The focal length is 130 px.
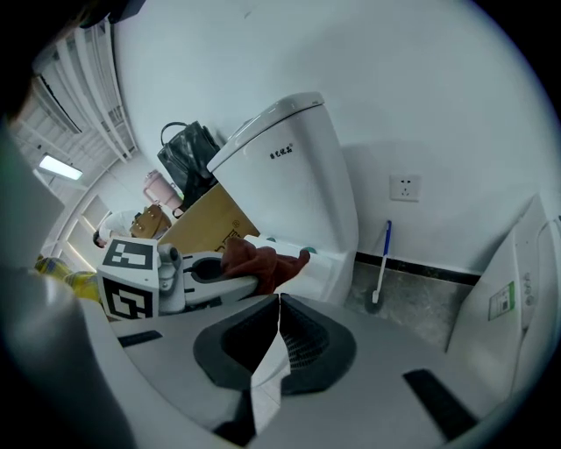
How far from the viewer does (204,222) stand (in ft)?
1.571

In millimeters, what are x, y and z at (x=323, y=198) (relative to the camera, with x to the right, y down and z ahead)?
(71, -51, 218)

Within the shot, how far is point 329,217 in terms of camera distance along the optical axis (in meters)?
0.243

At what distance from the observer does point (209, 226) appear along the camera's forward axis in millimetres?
496

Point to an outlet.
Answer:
(403,187)

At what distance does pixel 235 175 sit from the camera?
12.21 inches

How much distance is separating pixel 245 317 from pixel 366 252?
638 mm

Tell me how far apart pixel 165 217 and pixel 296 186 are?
72.1cm

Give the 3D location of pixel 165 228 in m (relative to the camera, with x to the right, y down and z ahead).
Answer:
(-0.564, 0.001, 0.521)

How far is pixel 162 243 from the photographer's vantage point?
0.372 metres

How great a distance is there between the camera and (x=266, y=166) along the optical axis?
0.227 meters

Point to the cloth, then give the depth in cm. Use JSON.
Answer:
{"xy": [259, 264], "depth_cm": 16.8}

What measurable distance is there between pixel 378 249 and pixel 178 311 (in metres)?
0.654

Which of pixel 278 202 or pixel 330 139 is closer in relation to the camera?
pixel 330 139

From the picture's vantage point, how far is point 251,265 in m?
0.165

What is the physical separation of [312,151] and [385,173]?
0.259 metres

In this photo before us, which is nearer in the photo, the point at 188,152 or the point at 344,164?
the point at 344,164

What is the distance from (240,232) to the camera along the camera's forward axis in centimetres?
59.3

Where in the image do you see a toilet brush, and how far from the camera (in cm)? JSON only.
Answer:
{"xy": [388, 238], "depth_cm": 38.4}

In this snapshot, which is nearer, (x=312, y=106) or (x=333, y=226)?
(x=312, y=106)

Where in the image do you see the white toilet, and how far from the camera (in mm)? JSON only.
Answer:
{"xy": [298, 176], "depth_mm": 208}

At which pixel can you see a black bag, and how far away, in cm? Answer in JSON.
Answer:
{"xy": [188, 145], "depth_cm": 42.0}
